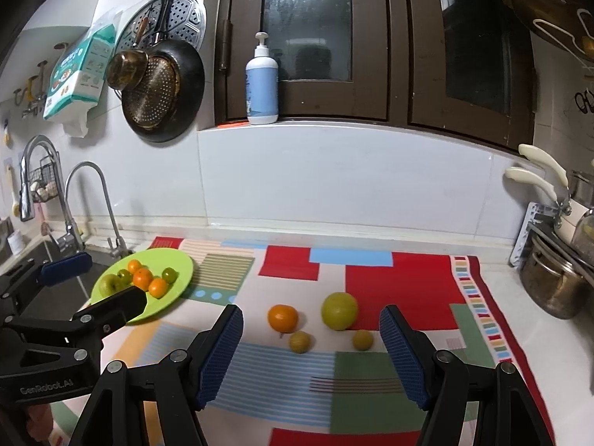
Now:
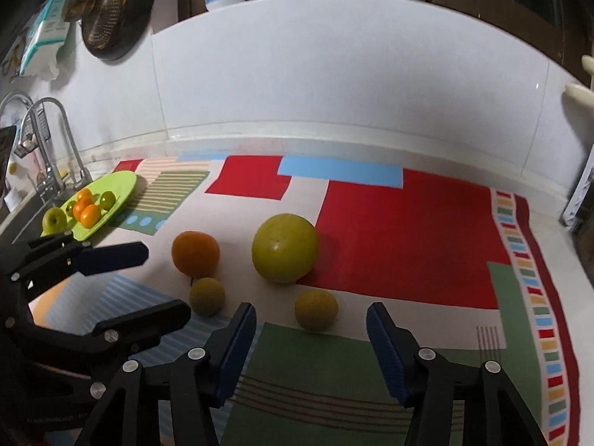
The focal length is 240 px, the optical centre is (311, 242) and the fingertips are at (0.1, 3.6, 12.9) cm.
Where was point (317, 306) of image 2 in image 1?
[363, 339]
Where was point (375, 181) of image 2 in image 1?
[375, 263]
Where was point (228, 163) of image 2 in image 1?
[269, 251]
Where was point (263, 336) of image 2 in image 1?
[338, 358]
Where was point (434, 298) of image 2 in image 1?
[421, 327]
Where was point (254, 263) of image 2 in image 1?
[324, 321]
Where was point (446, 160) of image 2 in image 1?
[419, 241]
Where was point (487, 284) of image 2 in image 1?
[450, 316]
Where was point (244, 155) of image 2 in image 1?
[281, 246]
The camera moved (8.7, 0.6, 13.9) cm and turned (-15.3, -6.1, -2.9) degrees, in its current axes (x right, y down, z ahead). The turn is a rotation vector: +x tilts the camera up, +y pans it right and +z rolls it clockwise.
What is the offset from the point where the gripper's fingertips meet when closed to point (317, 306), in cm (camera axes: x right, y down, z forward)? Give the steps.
Same point in image 1: (363, 339)
Lens distortion: too large to triangulate
Depth by eye ≈ 14.1 cm
Right of the camera = (x - centre x) * depth / focal length = (317 - 311) * 14.1 / 240 = 0.4 cm
Down from the camera = (y - centre y) * depth / focal length = (306 - 242) * 14.1 / 240 = 3.8 cm
Offset = (right, down, depth) - fingertips = (0.4, 3.8, 14.1) - (0.1, 3.6, 12.9) = (0.3, 0.2, 1.2) cm
Between the fingers? maybe
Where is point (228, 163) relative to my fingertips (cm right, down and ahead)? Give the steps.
Same point in image 1: (269, 251)
Lens distortion: too large to triangulate
Depth by eye ≈ 31.2 cm
Right of the camera ≈ -11.7 cm
Down from the camera ≈ -11.2 cm
Offset = (right, down, depth) - fingertips = (-11.7, -11.2, 31.2) - (0.1, 3.6, 12.9) = (-11.8, -14.8, 18.3) cm
Between the fingers? no
